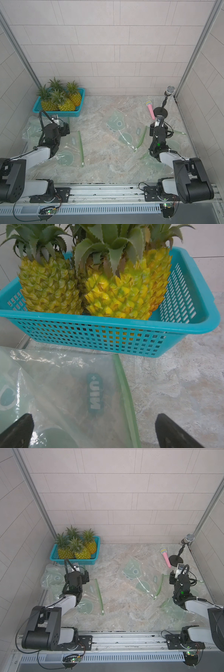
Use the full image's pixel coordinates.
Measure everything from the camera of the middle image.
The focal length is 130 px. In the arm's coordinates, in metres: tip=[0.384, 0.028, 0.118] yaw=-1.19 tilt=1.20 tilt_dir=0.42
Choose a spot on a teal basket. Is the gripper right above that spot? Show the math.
Teal basket: pixel (95, 321)
Spot straight below the gripper: (103, 439)
Error right in the picture ≈ -0.001 m
Error up in the picture ≈ 0.104 m
Picture right, in the arm's axes = (cos(yaw), sin(yaw)) = (cos(-1.19), sin(-1.19)) = (0.372, -0.928)
Picture up, in the arm's axes = (-sin(yaw), cos(yaw)) = (0.928, 0.372)
Move = error right × picture right + error up × picture up = -0.001 × (0.372, -0.928) + 0.104 × (0.928, 0.372) = (0.096, 0.040) m
Goal = tip + move = (0.384, 0.028) + (0.096, 0.040) = (0.480, 0.068) m
Length of the move = √(0.096² + 0.040²) = 0.104 m
Lined up (within 0.02 m)? 0.104 ≥ 0.02, so no
